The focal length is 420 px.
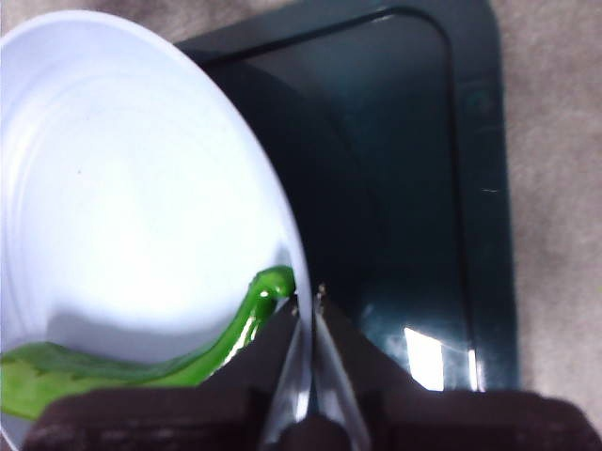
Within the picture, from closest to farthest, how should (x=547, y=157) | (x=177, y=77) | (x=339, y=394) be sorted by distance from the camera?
(x=339, y=394) → (x=547, y=157) → (x=177, y=77)

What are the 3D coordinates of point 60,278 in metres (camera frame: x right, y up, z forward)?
(-0.113, -0.025, 0.195)

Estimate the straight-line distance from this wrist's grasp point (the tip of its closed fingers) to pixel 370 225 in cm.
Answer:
3.4

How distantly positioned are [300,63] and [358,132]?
3.1 cm

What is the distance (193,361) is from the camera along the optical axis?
0.494 ft

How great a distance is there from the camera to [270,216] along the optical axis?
0.142 meters

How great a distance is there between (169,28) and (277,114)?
5.9cm

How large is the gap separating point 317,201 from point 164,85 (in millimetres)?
67

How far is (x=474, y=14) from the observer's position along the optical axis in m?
0.117

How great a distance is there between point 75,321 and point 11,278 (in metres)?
0.040

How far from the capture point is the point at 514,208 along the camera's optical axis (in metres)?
0.125

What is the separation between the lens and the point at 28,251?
0.650 ft

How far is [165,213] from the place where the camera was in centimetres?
16.6

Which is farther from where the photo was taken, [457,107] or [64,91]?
[64,91]

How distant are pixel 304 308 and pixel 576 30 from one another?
0.104 metres

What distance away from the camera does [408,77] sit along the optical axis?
0.130 metres

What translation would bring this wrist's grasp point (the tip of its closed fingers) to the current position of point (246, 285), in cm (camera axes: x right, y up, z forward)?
(-2.2, 0.4, 2.0)

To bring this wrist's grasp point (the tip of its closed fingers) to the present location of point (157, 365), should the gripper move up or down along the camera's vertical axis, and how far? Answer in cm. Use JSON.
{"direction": "down", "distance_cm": 3.0}

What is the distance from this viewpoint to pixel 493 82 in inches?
4.68

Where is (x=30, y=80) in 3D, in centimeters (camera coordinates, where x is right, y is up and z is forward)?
(-10.7, 5.6, 16.4)

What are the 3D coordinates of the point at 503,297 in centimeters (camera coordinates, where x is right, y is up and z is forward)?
(5.8, -2.2, 12.6)

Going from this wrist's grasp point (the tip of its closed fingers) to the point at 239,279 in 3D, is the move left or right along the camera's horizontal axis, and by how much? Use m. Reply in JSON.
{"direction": "left", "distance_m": 0.025}

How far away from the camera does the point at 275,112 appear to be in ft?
0.493

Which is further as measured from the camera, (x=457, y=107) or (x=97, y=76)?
(x=97, y=76)

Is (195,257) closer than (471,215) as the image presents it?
No

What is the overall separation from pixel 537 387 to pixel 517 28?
10.6cm

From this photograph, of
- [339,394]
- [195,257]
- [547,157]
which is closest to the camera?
[339,394]
